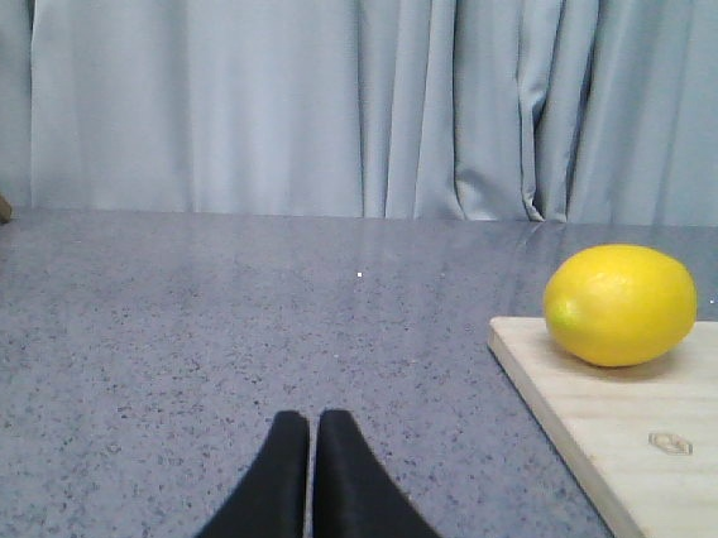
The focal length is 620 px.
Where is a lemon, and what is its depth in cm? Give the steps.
Location: (618, 299)
Edges: (620, 244), (620, 365)
Span in the image = 365 − 244 = 121 px
Actual span ≈ 6.4 cm
Distance = focal length × actual span / span in the image = 620 × 6.4 / 121 = 32.8 cm
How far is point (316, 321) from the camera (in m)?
0.429
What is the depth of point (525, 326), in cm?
38.3
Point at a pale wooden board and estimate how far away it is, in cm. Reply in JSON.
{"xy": [655, 498], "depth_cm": 23.6}
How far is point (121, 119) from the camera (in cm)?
67.5
